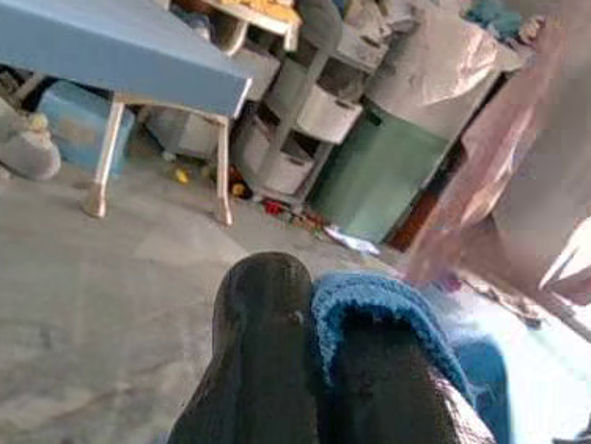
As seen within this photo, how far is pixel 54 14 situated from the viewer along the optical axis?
0.48m

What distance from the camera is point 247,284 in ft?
0.27

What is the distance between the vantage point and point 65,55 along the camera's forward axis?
0.49 m

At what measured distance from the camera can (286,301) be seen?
75 mm

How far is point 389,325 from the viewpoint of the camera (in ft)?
0.24

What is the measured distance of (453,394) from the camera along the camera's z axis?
0.07 meters
